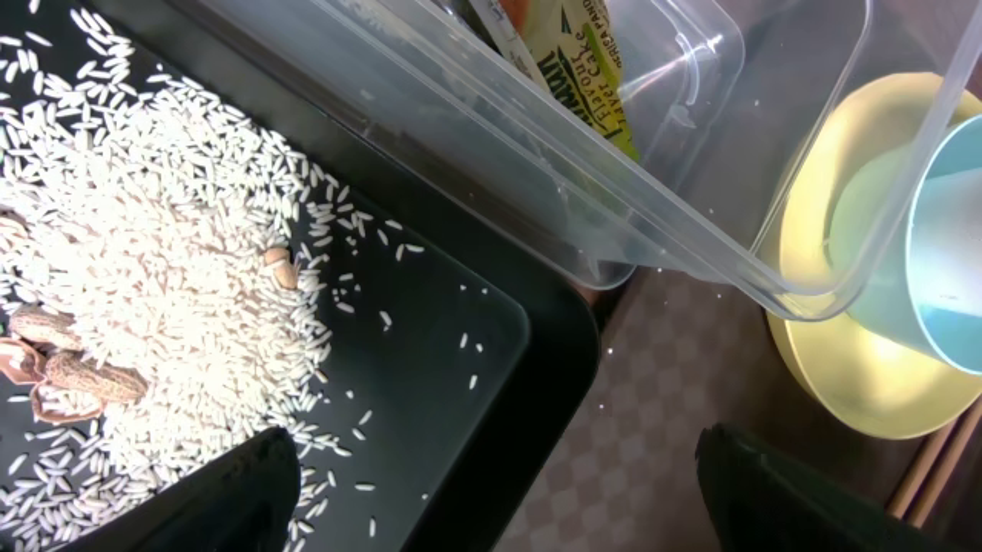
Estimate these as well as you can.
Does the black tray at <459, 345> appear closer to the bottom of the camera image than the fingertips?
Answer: nope
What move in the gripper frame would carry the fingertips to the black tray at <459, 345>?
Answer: left by 0.014m; down by 0.041m; forward by 0.097m
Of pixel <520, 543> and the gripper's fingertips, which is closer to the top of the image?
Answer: the gripper's fingertips
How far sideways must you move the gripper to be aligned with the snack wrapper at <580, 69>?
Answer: right by 0.032m
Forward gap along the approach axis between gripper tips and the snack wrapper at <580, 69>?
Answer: 0.129m
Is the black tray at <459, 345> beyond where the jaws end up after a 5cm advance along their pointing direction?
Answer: yep
